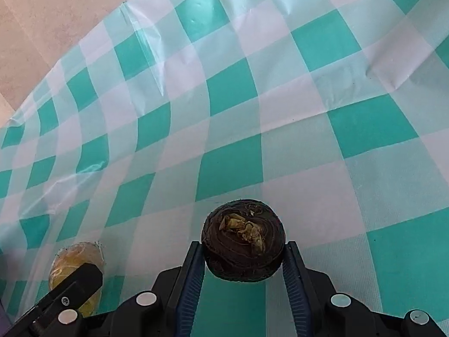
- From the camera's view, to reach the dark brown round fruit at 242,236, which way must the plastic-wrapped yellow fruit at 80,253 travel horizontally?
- right
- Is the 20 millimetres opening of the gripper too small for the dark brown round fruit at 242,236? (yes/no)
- yes
